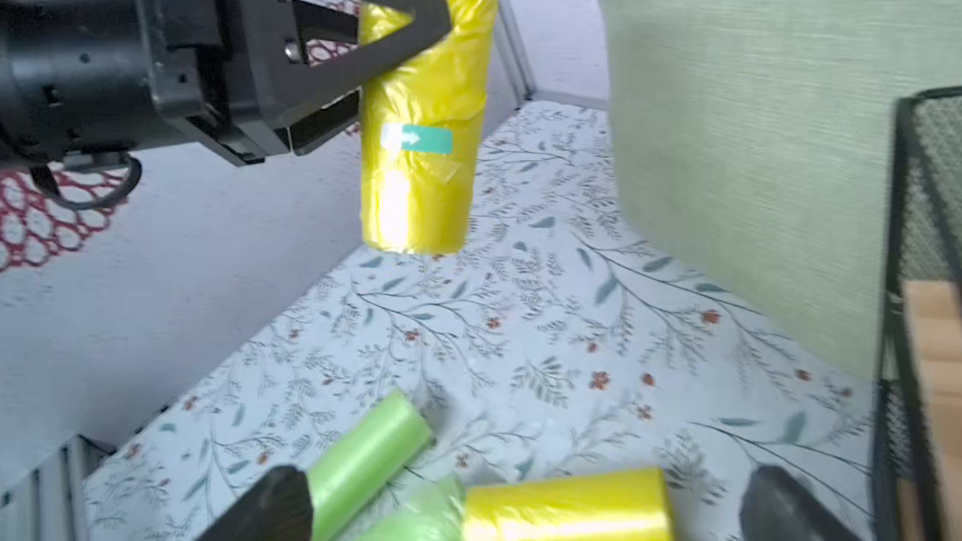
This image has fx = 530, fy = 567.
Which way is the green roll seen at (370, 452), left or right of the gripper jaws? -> left
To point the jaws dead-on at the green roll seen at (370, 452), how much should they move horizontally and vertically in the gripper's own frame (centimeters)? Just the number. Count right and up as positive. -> -12.2, -26.1
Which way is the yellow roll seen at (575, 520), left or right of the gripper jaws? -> right
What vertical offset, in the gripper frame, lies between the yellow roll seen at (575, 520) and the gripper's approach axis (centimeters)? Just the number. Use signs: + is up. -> -22.5
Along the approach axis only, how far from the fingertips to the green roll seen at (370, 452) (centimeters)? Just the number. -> 22.2
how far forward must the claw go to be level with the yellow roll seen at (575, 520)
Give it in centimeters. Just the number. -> 14.7
